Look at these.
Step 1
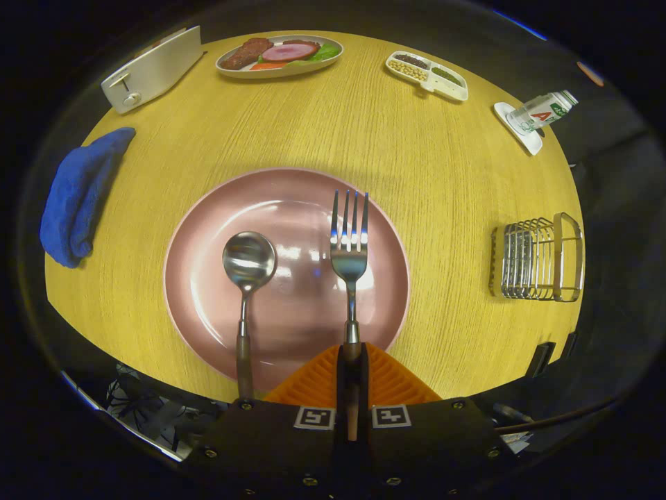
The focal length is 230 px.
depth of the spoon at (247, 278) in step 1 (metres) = 0.181
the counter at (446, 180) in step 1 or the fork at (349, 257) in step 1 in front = fork
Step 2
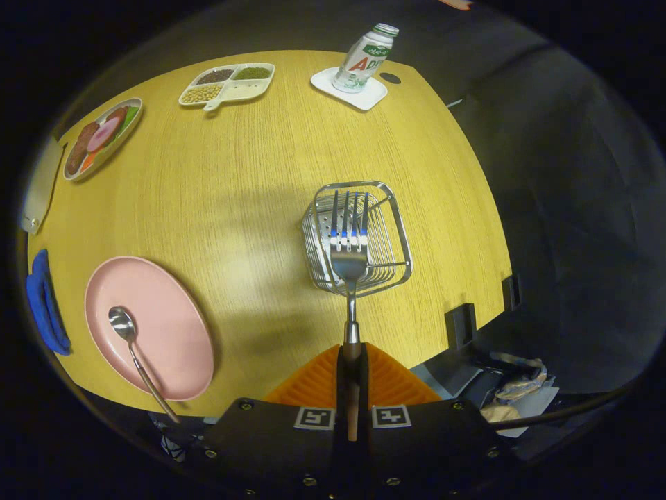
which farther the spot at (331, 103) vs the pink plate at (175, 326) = spot at (331, 103)
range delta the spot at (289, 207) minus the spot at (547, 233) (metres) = -0.199
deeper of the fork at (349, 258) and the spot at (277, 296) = spot at (277, 296)
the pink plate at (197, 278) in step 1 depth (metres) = 0.181
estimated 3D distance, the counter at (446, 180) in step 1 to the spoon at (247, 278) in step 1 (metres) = 0.256
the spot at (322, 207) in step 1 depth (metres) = 0.205
